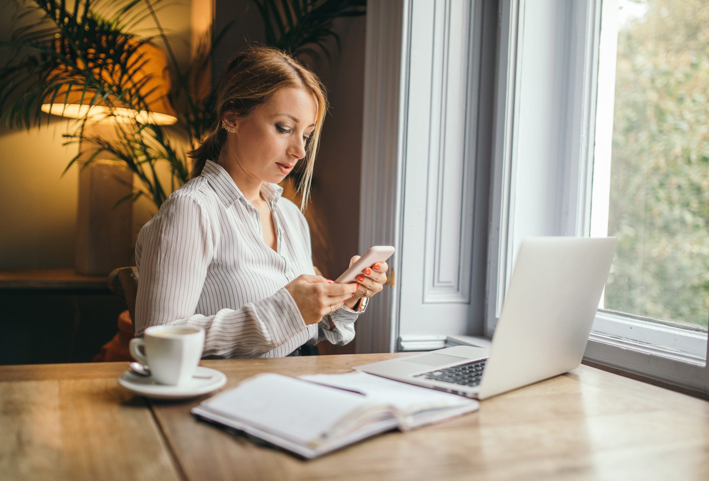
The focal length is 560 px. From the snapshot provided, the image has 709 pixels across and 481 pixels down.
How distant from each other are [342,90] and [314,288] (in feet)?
4.54

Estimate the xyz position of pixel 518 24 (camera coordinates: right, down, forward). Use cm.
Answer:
(47, -63, 162)

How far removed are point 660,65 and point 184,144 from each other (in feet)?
7.95

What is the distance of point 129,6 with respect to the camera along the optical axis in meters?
2.13

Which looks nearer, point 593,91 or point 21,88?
point 593,91

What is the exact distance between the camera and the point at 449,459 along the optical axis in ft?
1.94

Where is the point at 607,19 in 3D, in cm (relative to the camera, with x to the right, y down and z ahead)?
(69, -60, 151)

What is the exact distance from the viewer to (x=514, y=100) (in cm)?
162

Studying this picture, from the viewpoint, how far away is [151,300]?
109 cm

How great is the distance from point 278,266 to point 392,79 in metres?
0.71

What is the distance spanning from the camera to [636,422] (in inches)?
29.7

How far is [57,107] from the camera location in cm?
249

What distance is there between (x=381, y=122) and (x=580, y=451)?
4.15 feet

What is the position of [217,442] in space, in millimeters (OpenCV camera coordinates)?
(-150, 221, 610)

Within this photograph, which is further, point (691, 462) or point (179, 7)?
point (179, 7)

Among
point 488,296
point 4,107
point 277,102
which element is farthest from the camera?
point 4,107

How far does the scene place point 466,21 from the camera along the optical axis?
169 centimetres

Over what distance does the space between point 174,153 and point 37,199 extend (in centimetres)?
109

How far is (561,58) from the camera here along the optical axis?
1.63 m

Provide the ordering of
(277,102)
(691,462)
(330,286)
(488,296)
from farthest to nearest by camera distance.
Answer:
(488,296) > (277,102) > (330,286) > (691,462)

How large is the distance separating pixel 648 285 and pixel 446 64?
0.84m

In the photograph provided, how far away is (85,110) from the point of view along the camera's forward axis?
2.53m

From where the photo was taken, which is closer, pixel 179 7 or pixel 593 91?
pixel 593 91
